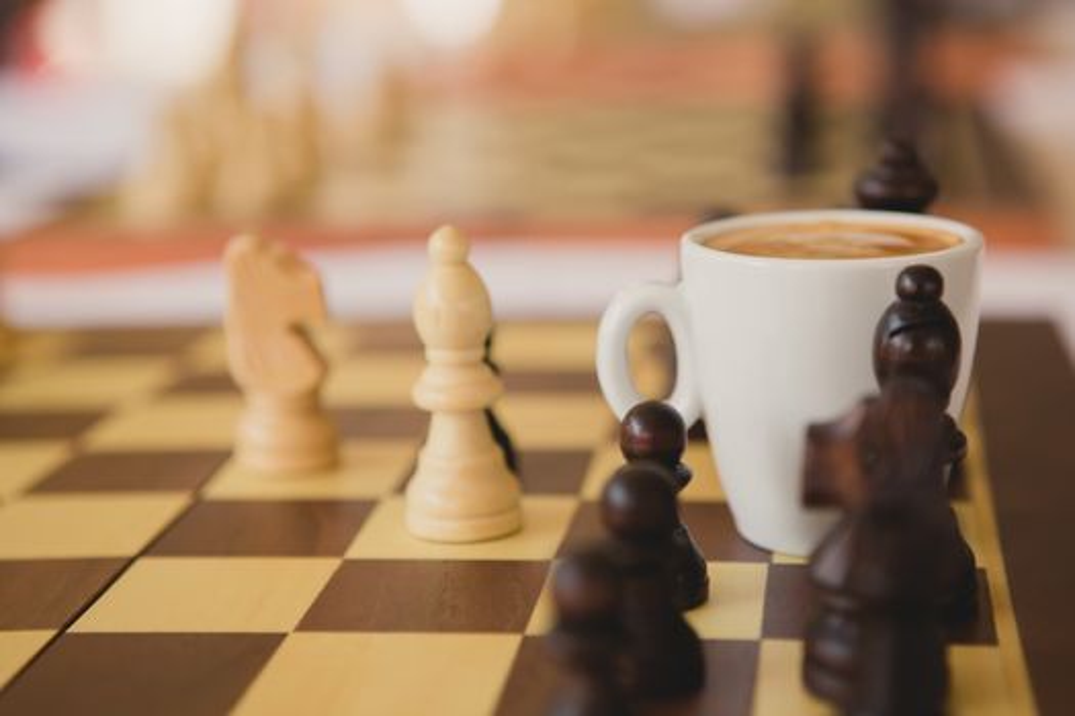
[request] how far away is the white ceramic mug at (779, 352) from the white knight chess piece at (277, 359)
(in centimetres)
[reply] Roughly 16.1 centimetres
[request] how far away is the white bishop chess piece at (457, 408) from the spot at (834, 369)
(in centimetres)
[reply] Roughly 10.1 centimetres
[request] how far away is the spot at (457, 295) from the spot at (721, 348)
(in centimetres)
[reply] Roughly 6.9 centimetres
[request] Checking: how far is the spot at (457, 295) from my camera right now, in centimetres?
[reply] Roughly 55.5 centimetres
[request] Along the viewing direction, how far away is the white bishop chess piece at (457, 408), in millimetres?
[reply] Roughly 563 millimetres
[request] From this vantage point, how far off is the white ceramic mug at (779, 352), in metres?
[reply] Roughly 0.509 metres
